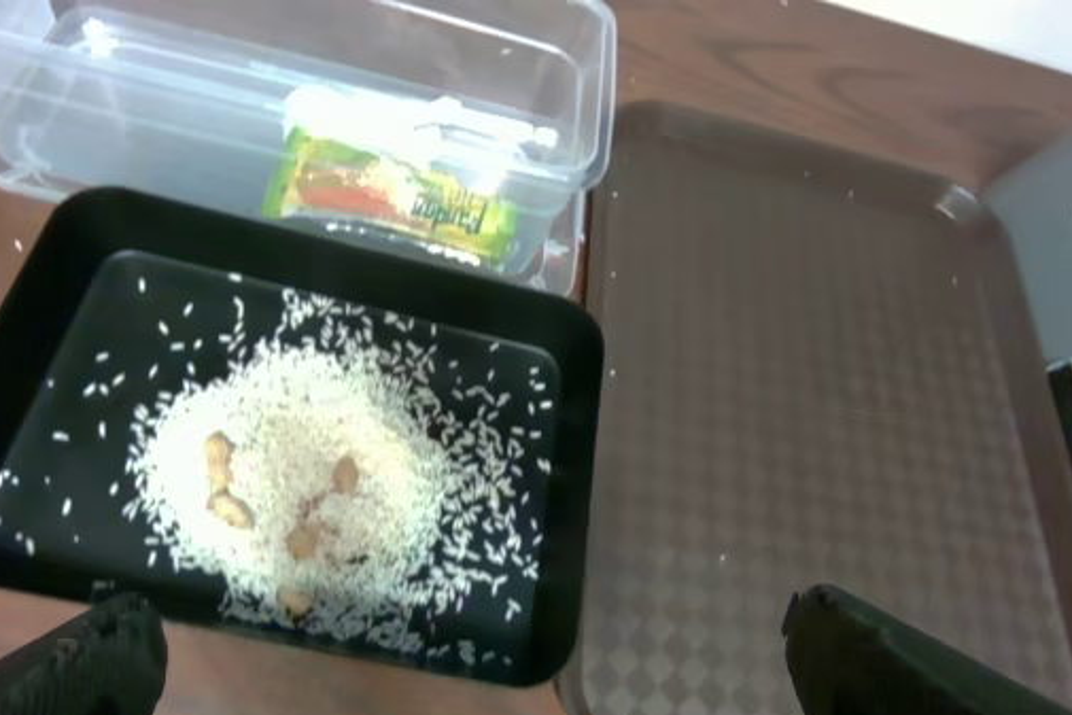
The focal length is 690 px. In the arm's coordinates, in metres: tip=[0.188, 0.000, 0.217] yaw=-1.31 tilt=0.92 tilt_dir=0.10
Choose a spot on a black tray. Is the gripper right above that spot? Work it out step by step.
Black tray: pixel (122, 236)
Where the gripper would land: (358, 686)
Offset right in the image ~ -0.138 m
Offset up in the image ~ 0.210 m
Image right, in the arm's axes = (cos(yaw), sin(yaw)) = (cos(-1.31), sin(-1.31)) = (0.258, -0.966)
Image up, in the arm's axes = (-sin(yaw), cos(yaw)) = (0.966, 0.258)
Move = offset right * image right + offset up * image up = -0.138 * (0.258, -0.966) + 0.210 * (0.966, 0.258) = (0.167, 0.187) m
Goal = tip + move = (0.188, 0.000) + (0.167, 0.187) = (0.355, 0.187) m
Length of the move = sqrt(0.167**2 + 0.187**2) = 0.251 m
Lined up (within 0.02 m)? 0.251 >= 0.02, so no
